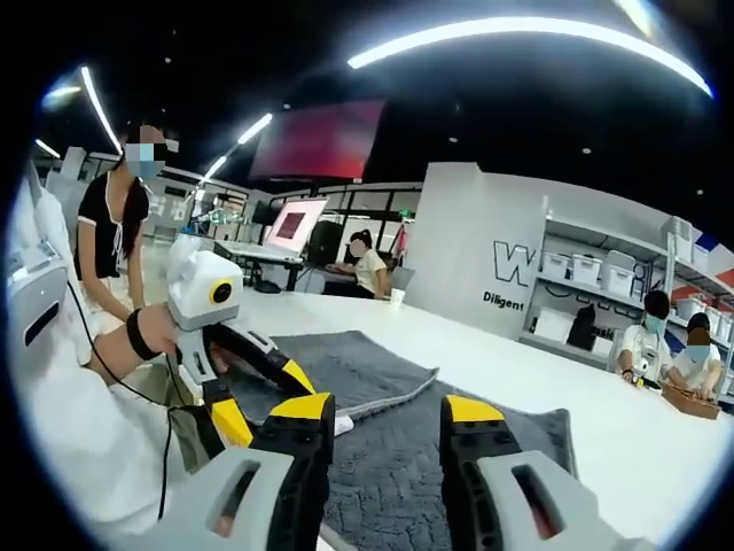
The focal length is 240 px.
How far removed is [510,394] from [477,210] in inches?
111.10

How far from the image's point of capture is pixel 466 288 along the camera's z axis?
2825mm

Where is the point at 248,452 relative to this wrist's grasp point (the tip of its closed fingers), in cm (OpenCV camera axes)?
(-4.9, -0.7, -7.7)

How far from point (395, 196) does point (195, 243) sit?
4.317 metres

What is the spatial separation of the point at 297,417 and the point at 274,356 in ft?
0.588

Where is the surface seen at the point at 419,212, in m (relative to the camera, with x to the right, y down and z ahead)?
(0.550, -1.010, 3.201)

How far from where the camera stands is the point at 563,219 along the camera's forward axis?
5.608 feet

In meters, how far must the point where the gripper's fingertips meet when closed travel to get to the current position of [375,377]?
0.238

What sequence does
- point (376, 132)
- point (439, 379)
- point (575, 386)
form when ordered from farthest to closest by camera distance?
point (376, 132), point (575, 386), point (439, 379)

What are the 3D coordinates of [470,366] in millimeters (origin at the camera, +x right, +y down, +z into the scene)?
(216, 189, 522)

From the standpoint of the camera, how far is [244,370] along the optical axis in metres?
0.252

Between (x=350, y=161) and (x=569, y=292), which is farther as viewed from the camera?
(x=569, y=292)

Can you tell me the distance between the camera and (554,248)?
6.945 ft

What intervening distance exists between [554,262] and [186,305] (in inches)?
99.17

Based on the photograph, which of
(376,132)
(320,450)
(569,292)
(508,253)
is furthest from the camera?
(508,253)

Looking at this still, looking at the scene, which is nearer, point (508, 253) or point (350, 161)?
point (350, 161)

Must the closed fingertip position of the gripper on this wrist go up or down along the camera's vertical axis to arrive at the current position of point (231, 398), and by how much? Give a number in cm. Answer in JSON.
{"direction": "down", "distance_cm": 3.9}

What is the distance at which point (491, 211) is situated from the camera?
8.813 ft

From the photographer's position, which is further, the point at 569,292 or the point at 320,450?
the point at 569,292

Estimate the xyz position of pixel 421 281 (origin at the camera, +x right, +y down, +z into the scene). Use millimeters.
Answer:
(549, -60, 3124)

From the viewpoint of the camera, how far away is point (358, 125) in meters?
0.737

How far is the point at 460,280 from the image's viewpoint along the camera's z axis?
286.6 centimetres

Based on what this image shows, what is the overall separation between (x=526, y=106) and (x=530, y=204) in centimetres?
127.1

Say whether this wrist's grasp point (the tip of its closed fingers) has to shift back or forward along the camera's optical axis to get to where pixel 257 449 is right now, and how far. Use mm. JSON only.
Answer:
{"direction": "back", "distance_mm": 74}

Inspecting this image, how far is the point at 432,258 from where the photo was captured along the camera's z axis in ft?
10.021

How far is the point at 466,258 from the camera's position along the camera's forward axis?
283.8 cm

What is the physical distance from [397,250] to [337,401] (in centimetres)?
296.3
